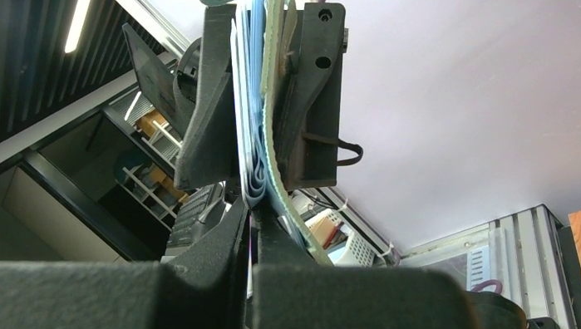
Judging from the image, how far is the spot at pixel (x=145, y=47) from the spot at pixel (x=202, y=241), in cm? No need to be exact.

54 cm

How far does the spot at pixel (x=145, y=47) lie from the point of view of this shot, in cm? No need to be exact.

55 cm

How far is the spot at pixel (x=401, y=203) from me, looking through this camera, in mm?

719 mm

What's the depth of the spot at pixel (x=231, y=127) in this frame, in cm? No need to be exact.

17 cm

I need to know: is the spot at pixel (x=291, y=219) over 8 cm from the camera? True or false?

true

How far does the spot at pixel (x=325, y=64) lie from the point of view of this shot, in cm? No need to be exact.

18 cm

